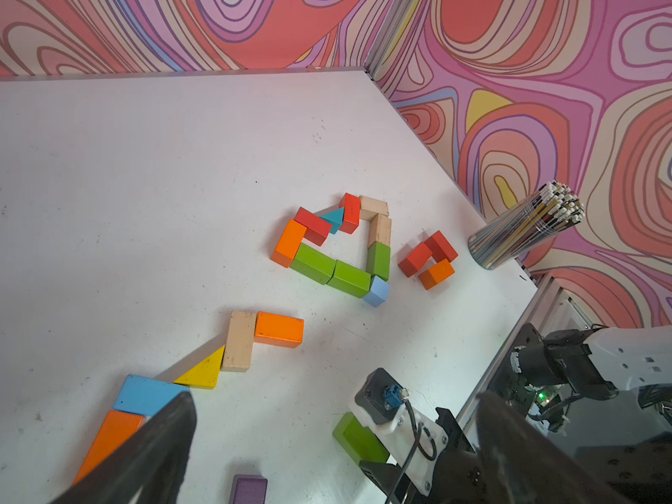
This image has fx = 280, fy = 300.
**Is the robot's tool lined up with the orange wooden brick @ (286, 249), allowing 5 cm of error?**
no

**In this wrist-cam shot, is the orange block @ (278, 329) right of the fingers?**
no

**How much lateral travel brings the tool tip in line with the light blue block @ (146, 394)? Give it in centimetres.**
left 17.7 cm

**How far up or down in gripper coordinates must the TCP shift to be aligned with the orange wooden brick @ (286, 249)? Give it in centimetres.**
down 9.6 cm

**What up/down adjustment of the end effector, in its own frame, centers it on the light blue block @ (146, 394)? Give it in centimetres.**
down 15.1 cm

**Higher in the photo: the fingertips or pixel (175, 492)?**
the fingertips

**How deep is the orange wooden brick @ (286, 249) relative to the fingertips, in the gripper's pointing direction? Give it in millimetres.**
approximately 297 mm

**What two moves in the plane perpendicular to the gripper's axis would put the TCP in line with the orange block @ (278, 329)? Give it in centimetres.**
left 6.5 cm; down 15.2 cm

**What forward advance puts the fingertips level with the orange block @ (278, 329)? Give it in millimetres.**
approximately 203 mm

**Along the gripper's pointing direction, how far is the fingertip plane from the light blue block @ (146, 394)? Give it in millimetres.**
approximately 119 mm

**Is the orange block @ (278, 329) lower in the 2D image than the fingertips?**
no

